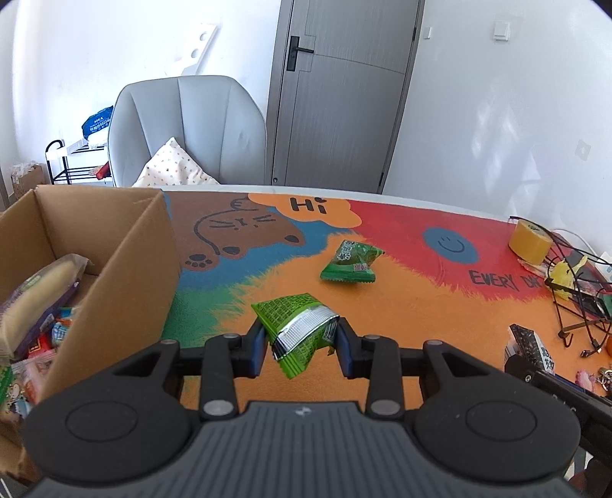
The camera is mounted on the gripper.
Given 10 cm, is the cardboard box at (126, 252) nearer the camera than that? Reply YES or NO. NO
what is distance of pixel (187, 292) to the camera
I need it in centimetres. Approximately 24.4 cm.
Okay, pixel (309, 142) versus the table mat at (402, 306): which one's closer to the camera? I'd say the table mat at (402, 306).
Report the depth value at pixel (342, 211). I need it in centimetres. The depth is 40.3 cm.
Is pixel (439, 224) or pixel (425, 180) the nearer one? Pixel (439, 224) is in front.
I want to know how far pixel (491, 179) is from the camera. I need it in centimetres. Depth: 89.2 cm.
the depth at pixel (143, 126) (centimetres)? I'd estimate 61.3 cm.
